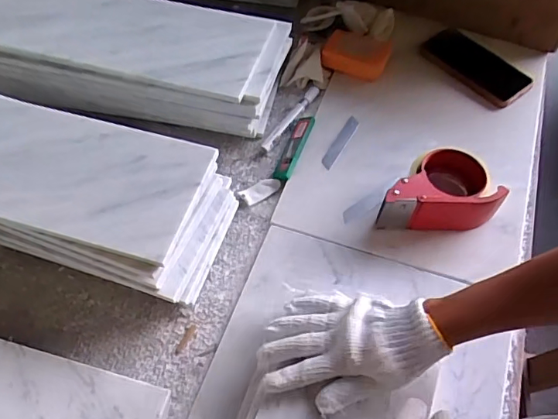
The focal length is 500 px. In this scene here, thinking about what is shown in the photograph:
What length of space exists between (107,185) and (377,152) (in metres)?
0.363

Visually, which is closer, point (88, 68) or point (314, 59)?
point (88, 68)

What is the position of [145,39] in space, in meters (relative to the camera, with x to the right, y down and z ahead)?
(-0.186, -0.233, 0.705)

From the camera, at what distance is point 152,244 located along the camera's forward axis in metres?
0.498

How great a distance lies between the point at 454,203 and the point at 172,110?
39.4 cm

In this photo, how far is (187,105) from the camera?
688 millimetres

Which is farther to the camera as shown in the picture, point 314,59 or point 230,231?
point 314,59

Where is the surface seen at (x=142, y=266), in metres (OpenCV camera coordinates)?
(-0.138, 0.059, 0.498)

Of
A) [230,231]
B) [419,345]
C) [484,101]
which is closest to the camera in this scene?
[419,345]

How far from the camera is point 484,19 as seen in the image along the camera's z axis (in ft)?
2.621

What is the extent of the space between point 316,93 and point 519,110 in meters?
0.290

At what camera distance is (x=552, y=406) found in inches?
48.26

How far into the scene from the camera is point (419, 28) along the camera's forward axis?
0.824 meters

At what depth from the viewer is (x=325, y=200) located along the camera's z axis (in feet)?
2.160

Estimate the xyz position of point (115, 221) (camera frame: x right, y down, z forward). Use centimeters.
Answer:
(-17.1, 1.4, 51.5)

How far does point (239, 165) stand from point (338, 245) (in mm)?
187

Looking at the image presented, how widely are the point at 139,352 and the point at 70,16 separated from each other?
488 mm

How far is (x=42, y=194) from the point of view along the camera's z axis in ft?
1.744

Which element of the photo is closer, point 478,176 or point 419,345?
point 419,345

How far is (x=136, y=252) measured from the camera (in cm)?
49.4

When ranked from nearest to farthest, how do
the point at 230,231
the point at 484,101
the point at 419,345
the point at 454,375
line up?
the point at 419,345
the point at 454,375
the point at 230,231
the point at 484,101

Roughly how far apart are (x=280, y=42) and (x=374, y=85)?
0.522 feet

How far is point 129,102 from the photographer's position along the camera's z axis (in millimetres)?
721
